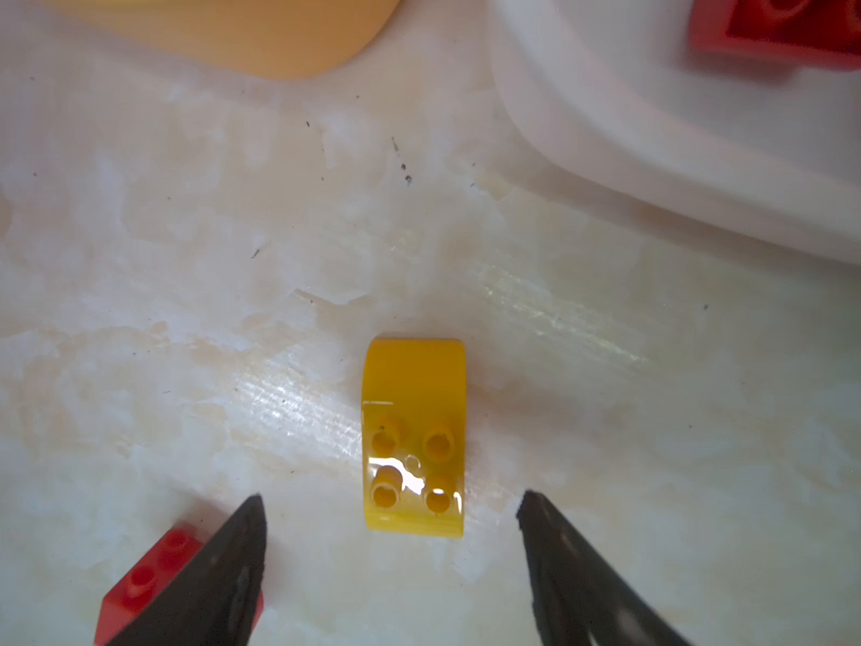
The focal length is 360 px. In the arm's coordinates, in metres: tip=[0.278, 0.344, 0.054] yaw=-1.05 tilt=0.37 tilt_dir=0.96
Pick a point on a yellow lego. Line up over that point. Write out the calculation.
Yellow lego: at (413, 442)
Going straight down, the gripper lands at: (397, 478)
Gap right in the image ≈ 0.005 m
Gap up in the image ≈ 0.010 m
Image right, in the arm's axes = (cos(yaw), sin(yaw)) = (cos(-1.05), sin(-1.05)) = (0.498, -0.867)
Image up, in the arm's axes = (-sin(yaw), cos(yaw)) = (0.867, 0.498)
Move = gap right × image right + gap up × image up = 0.005 × (0.498, -0.867) + 0.010 × (0.867, 0.498) = (0.011, 0.001) m
New position = tip + move = (0.278, 0.344) + (0.011, 0.001) = (0.289, 0.345) m
Distance to move = √(0.011² + 0.001²) = 0.011 m
Already lined up (within 0.02 m)? 0.011 < 0.02, so yes
